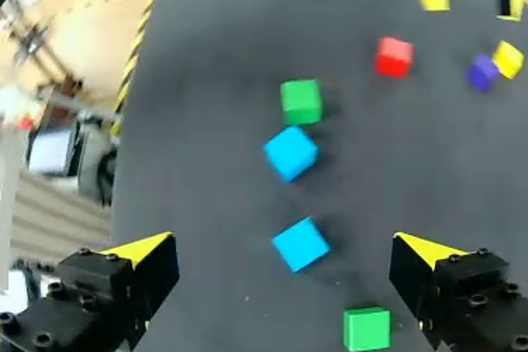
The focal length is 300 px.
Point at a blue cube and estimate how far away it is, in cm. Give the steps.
Position in the image: (300, 242)
Edge pixels: (281, 257), (318, 233)
Size in the image = sqrt((318 - 281)^2 + (257 - 233)^2) = 44 px
Actual size: about 3.2 cm
Distance = focal length * actual size / size in the image = 300 * 3.2 / 44 = 21.8 cm
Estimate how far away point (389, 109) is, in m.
0.296
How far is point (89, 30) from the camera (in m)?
1.477
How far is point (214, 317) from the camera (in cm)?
20.2
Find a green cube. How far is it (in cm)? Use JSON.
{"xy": [365, 325], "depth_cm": 17.6}
